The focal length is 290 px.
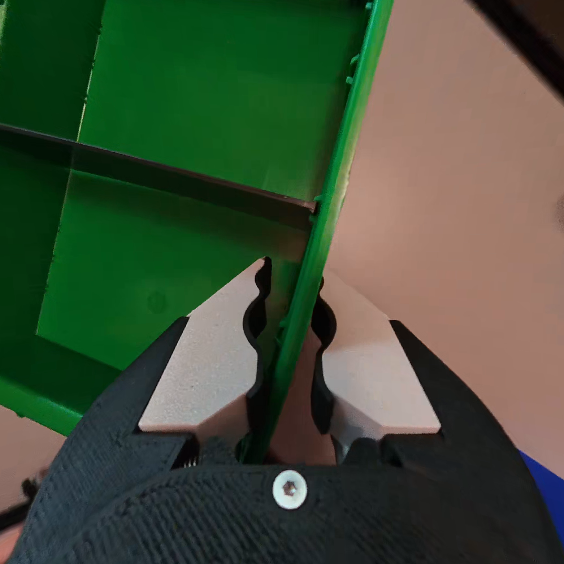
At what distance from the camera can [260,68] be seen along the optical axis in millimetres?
184

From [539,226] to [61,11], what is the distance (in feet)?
1.18

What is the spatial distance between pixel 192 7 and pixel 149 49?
0.126 ft

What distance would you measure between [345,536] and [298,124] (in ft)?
0.63

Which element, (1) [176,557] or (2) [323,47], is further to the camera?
(2) [323,47]

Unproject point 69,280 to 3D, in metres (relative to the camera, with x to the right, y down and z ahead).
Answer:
(-0.155, -0.001, 0.217)

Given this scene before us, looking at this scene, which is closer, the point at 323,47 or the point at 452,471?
the point at 452,471

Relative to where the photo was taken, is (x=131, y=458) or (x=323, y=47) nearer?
(x=131, y=458)

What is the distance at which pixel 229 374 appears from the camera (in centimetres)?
7.5

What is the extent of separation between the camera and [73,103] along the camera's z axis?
0.21 metres

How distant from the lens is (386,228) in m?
0.23

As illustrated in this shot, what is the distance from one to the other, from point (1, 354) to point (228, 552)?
0.23 meters

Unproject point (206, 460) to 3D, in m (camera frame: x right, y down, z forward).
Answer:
(-0.015, 0.035, 0.056)

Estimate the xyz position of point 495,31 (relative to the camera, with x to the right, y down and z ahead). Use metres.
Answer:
(0.160, -0.187, 0.217)

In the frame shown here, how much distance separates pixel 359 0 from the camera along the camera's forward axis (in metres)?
0.17

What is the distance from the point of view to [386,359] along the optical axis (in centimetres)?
7.8

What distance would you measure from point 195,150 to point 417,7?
0.20m

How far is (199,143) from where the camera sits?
0.19m

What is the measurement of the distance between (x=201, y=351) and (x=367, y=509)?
0.05 meters

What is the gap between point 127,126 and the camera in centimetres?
20.5

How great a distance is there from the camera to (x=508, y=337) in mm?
225
